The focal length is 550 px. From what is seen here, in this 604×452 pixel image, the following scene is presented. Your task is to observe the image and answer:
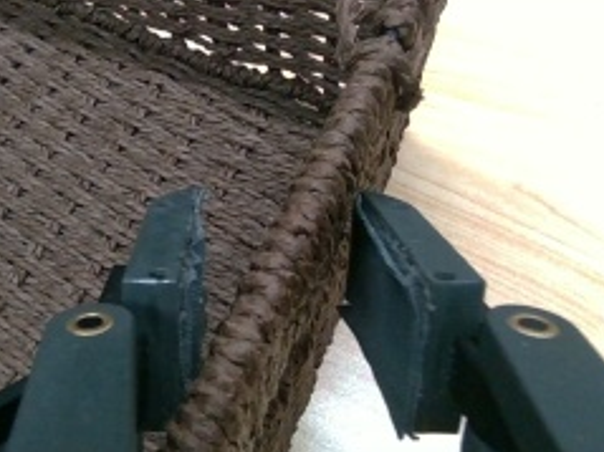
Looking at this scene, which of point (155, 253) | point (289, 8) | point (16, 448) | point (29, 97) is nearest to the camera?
point (16, 448)

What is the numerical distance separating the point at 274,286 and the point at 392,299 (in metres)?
0.018

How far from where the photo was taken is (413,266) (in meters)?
0.080

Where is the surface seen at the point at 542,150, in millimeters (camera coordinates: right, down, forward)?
(99, -32, 242)

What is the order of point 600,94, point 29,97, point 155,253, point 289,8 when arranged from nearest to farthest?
1. point 155,253
2. point 289,8
3. point 29,97
4. point 600,94

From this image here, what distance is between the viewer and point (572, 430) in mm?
57

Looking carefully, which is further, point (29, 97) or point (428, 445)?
point (29, 97)

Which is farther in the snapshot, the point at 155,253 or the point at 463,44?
the point at 463,44

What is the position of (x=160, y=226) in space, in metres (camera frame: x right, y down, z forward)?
(-0.023, 0.000, 0.086)

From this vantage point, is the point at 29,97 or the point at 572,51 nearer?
the point at 29,97

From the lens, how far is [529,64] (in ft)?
0.875

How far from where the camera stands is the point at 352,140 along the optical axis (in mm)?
94

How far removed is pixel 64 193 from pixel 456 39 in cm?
19.7

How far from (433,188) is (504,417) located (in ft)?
0.566

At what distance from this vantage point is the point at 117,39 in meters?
0.247

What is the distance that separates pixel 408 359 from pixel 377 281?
14mm

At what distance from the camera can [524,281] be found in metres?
0.212

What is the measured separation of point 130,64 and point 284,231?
18.9 cm

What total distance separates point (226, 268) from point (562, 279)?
12.2 cm

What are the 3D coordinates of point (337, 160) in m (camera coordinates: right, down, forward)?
(0.005, -0.011, 0.091)

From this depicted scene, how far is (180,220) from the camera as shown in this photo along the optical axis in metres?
0.088

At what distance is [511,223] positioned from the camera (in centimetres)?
22.4

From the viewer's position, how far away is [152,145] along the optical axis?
22.0cm
